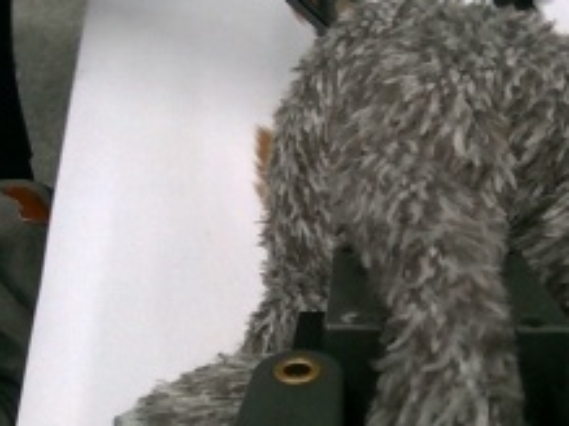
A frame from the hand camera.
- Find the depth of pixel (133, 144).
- ~11.1 inches
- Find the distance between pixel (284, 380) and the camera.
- ~2.7 inches
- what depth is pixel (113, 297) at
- ~9.3 inches
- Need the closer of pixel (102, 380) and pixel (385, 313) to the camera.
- pixel (385, 313)
